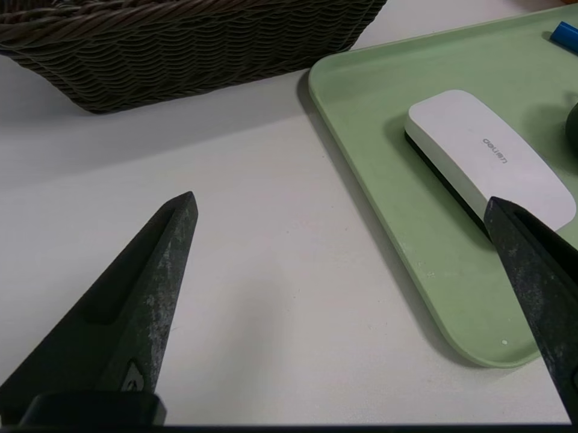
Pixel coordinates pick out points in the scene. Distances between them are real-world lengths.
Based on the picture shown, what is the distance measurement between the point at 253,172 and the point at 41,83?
19.1 cm

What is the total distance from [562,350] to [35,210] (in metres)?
0.293

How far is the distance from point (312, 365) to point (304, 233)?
0.276 feet

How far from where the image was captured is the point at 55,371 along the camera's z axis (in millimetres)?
66

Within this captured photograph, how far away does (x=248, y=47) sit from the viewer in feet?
0.925

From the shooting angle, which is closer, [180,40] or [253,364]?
[253,364]

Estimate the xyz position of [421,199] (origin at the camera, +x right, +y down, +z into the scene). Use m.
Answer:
(0.095, -0.012, 0.274)

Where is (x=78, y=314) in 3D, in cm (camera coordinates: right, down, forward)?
(-4.1, 1.9, 7.7)

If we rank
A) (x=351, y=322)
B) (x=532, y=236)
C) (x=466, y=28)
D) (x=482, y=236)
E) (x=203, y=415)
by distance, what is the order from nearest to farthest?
(x=532, y=236)
(x=203, y=415)
(x=351, y=322)
(x=482, y=236)
(x=466, y=28)

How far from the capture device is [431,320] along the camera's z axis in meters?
0.234

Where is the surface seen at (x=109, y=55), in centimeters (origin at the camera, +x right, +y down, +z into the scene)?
(-10.9, -9.9, 24.2)

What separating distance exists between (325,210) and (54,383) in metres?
0.217

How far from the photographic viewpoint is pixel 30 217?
0.855 ft

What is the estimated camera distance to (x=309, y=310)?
23.6 cm

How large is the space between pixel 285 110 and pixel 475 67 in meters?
0.184

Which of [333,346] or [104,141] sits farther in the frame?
[104,141]

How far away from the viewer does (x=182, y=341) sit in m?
0.225

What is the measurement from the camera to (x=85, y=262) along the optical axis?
0.808 ft

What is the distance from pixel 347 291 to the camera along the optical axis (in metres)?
0.241

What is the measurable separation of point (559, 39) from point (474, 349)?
32.6 cm

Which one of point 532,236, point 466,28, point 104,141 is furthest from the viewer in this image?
point 466,28

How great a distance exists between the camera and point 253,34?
27.1 centimetres

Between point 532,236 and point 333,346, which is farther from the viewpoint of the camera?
point 333,346
